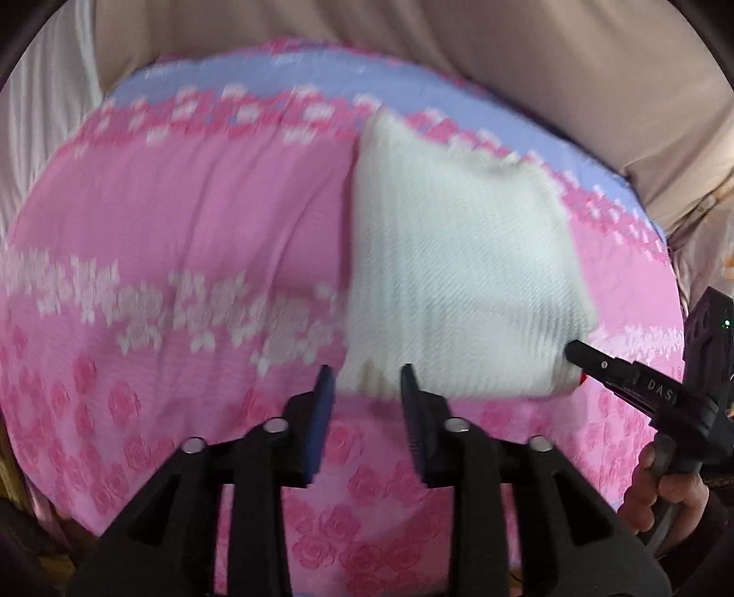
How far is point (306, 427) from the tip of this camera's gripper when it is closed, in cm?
5.6

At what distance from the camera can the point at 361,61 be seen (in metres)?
0.34

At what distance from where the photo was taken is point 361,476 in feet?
0.53

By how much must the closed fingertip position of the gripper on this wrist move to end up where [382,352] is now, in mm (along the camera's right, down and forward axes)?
(9, -6, 25)

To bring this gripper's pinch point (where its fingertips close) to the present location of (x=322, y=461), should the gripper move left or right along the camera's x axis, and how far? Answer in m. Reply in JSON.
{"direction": "left", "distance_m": 0.028}

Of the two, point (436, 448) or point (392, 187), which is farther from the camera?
point (392, 187)

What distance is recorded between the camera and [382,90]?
310 mm

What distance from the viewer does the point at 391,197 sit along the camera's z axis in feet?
0.59

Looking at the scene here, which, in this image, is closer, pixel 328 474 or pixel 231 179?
pixel 328 474

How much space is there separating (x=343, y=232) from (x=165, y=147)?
0.23m

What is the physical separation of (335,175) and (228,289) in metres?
0.14

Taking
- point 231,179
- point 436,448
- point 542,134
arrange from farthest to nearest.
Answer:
point 542,134 > point 231,179 > point 436,448

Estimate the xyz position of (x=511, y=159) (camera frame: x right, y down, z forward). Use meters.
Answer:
(0.201, -0.196, 0.317)

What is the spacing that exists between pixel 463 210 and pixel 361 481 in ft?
0.65

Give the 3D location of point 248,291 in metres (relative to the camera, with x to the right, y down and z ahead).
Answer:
(-0.082, -0.006, 0.185)

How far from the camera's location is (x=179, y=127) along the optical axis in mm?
223

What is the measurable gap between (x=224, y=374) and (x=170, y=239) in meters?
0.12

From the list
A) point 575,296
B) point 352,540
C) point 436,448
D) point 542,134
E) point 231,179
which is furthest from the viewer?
point 542,134

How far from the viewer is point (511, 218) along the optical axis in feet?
0.62

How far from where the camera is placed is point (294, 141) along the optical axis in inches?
9.53

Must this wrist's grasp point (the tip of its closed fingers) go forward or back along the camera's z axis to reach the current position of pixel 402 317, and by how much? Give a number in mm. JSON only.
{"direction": "forward", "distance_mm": 27}

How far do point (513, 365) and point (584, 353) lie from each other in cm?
6.3

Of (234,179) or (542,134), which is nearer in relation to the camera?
(234,179)

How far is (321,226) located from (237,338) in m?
0.11

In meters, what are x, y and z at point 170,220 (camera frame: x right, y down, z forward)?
(-0.164, -0.067, 0.188)

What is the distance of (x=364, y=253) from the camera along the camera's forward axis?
0.563 ft

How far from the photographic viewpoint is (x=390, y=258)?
165 mm
